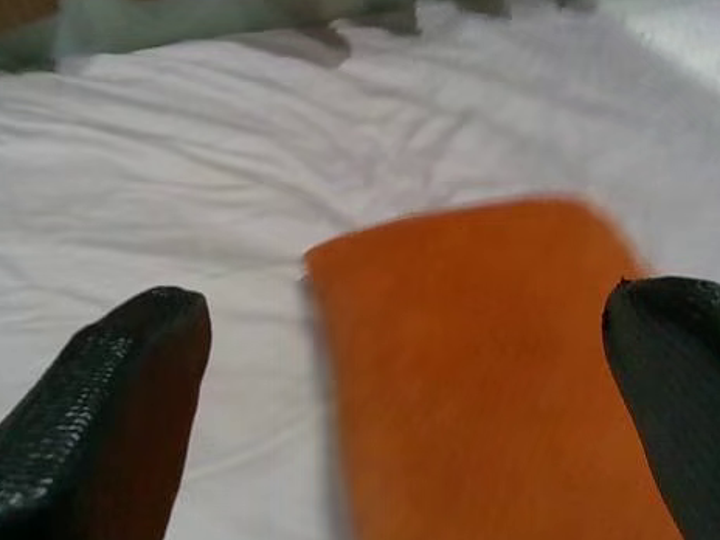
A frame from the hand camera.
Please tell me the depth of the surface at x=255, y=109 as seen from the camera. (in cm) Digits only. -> 70.7
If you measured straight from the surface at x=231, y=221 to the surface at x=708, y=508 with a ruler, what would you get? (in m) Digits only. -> 0.517
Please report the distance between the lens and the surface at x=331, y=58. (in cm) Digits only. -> 79.9
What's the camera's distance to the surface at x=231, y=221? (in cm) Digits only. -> 56.2
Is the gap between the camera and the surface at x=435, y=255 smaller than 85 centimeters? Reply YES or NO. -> YES
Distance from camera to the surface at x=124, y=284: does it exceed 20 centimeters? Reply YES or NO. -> YES
